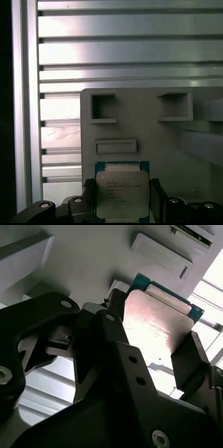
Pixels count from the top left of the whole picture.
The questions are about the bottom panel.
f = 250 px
### At what distance from the camera does the cpu at <156, 322> appear (inches)?
approximately 5.7 inches

### At what distance from the camera does the spot at pixel <174, 437> appear (inches)?
approximately 2.7 inches

### At what distance from the camera does the spot at pixel <72, 392> appear (inches)?
approximately 13.3 inches

### At what distance from the camera does the spot at pixel <53, 261> appear (inches)?
approximately 9.5 inches

### At what distance from the camera does the spot at pixel <150, 391> appear (inches)?
approximately 3.1 inches

### At what distance from the camera does the spot at pixel <210, 296> appear (inches)?
approximately 9.7 inches

